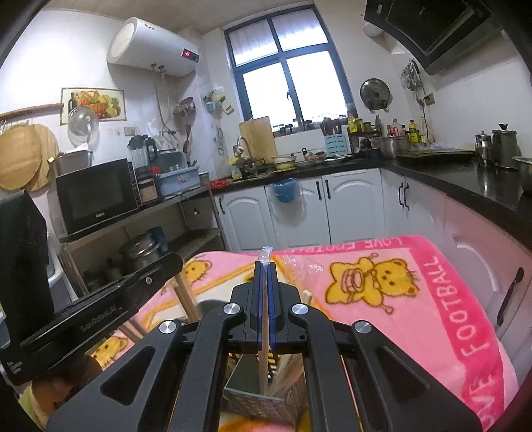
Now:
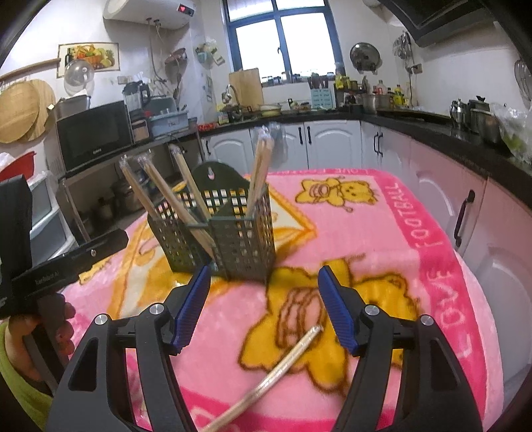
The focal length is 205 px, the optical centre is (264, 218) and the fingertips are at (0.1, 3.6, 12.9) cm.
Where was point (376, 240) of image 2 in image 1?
[423, 356]
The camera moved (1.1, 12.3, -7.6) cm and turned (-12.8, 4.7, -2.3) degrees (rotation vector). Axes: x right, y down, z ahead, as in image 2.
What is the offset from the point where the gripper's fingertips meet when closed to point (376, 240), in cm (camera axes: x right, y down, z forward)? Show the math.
In image 1: (423, 356)
Lens distortion: too large to triangulate
Estimated depth ≈ 31.2 cm
Right of the camera ≈ 19.3 cm
Down from the camera ≈ 3.8 cm
Offset = (right, down, depth) - fingertips = (19.3, 3.8, 31.2) - (0.1, 3.6, 12.9) = (19.2, 0.2, 18.3) cm
Between the fingers? no
